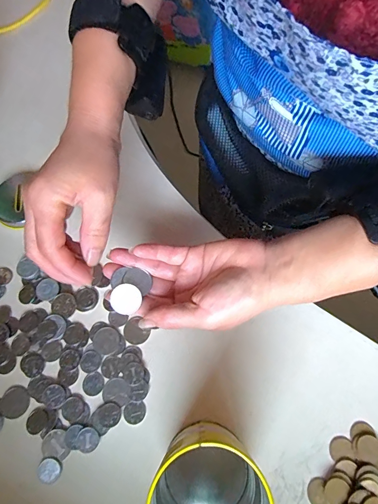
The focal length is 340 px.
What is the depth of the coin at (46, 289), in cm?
32.7
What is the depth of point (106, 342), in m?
0.307
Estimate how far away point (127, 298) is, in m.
0.268
